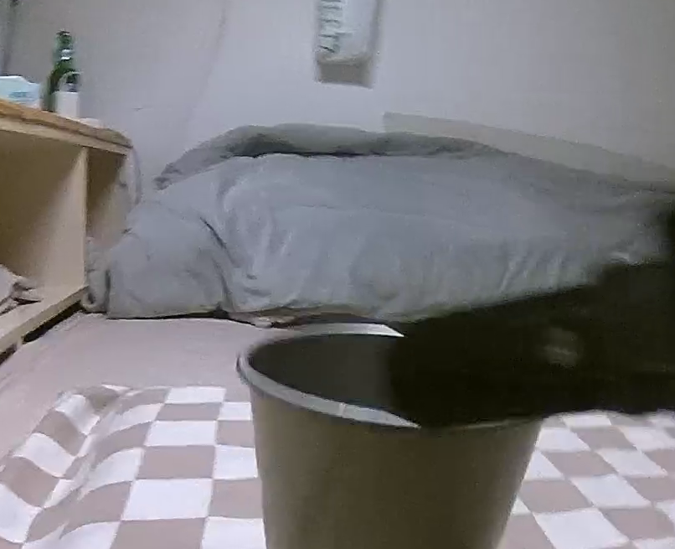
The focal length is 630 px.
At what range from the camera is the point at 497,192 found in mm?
1224

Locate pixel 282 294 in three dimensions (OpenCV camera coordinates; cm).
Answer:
(-8.6, 3.1, 98.9)

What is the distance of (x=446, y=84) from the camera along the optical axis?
4.724ft

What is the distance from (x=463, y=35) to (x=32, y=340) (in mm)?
1167

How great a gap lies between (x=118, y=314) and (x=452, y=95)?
0.928m

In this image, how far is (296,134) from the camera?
4.297ft

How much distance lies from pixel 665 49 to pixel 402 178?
93.0cm

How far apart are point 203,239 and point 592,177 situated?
3.054ft

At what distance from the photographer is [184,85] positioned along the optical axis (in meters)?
1.367

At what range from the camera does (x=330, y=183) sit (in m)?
1.143

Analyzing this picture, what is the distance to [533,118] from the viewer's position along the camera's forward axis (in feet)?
4.829

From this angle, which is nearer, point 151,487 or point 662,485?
point 151,487

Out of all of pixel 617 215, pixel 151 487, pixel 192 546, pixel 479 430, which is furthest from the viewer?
pixel 617 215

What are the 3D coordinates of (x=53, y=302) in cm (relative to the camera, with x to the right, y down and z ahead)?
(-42.5, 2.4, 87.9)

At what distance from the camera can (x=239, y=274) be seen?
39.14 inches

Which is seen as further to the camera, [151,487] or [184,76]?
[184,76]

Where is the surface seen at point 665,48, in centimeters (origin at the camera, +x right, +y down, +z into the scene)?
(86.7, -67.8, 147.7)

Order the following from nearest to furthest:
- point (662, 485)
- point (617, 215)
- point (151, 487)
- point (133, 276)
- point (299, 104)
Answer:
point (151, 487) → point (662, 485) → point (133, 276) → point (617, 215) → point (299, 104)

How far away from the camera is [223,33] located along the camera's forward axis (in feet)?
4.475

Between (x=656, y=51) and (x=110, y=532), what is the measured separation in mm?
1727

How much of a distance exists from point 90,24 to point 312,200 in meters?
0.751

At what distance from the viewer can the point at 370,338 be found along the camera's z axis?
18.7 cm

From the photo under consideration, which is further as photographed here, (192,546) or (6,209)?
(6,209)
